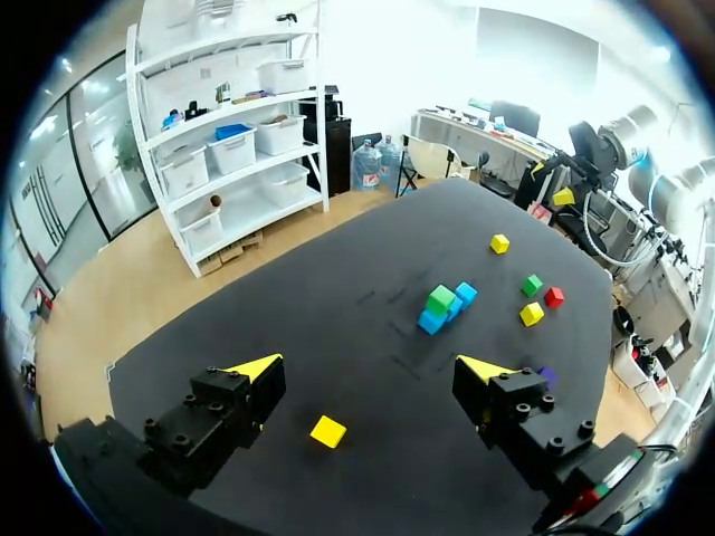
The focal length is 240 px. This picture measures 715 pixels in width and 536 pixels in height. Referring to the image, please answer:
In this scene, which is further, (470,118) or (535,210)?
(470,118)

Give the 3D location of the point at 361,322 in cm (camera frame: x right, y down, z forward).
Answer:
(-1.1, 7.5, 35.4)

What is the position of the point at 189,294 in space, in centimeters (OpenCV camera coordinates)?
(-117.0, 13.9, 120.9)

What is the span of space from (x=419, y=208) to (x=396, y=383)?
17.62 inches

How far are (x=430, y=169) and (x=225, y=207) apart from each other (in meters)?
1.59

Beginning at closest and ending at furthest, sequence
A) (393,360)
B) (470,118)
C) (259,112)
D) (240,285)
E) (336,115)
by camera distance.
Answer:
(393,360) → (240,285) → (259,112) → (336,115) → (470,118)

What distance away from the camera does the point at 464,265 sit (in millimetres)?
452

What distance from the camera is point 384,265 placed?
439 millimetres

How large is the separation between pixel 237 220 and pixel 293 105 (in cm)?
101.0

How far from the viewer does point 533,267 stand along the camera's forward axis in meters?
0.46

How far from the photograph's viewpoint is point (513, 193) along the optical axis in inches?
73.73

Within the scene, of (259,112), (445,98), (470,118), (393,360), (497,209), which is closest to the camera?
(393,360)

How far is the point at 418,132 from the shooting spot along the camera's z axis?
2.39 meters

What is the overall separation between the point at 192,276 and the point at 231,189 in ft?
2.44

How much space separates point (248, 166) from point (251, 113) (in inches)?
22.08

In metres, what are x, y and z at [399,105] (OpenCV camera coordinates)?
(0.338, -1.830, 2.082)

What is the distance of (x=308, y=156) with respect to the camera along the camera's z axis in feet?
5.22

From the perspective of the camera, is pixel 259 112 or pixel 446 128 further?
pixel 446 128

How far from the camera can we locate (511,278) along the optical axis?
43.1 centimetres

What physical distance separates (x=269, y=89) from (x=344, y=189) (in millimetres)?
1158

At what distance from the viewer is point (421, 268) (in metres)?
0.44

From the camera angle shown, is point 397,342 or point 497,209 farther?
point 497,209

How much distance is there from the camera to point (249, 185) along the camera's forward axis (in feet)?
5.38
